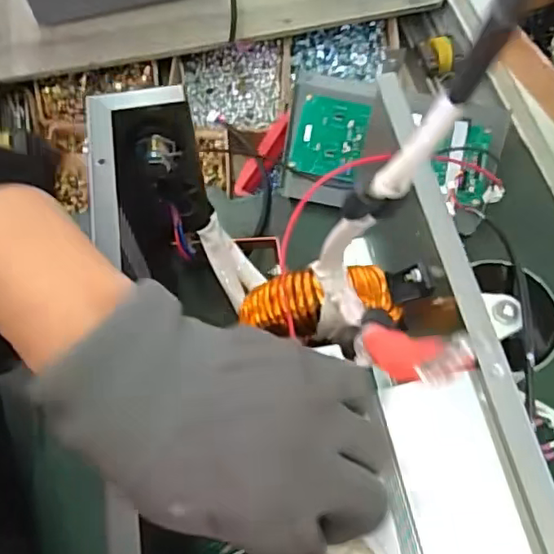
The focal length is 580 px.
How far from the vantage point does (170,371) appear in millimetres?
212

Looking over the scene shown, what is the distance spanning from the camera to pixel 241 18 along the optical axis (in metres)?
0.748

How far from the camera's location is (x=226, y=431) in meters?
0.207

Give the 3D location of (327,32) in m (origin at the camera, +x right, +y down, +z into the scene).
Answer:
(0.069, -0.341, 0.807)

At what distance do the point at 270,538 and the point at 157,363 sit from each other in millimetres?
73

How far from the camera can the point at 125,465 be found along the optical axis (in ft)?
0.668

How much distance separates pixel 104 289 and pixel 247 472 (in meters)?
0.086

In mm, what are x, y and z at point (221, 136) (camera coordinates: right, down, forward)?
(-69, -171, 704)

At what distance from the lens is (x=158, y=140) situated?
405mm

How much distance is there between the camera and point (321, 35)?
2.649ft

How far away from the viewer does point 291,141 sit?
63.0 cm

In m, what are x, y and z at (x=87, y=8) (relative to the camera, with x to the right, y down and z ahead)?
(-0.240, -0.339, 0.732)

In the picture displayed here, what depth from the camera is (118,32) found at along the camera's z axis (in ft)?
2.430

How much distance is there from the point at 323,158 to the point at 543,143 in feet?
0.812

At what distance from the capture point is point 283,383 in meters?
0.221
